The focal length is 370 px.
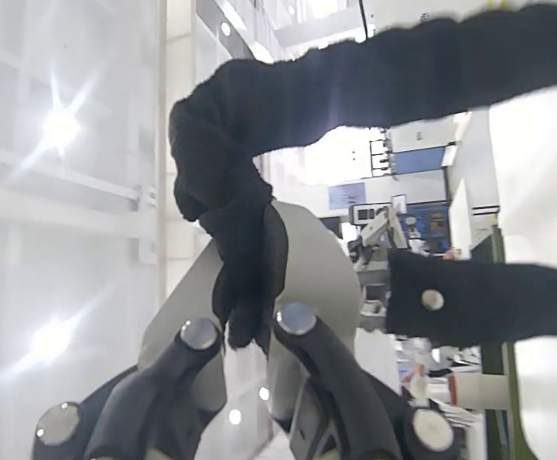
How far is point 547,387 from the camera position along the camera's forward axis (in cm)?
50.9

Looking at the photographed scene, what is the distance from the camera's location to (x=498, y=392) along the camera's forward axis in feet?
2.721

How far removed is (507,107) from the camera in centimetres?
59.8

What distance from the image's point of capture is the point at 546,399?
0.513 meters

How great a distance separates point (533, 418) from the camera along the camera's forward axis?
0.576m

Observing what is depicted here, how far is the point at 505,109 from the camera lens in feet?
2.015
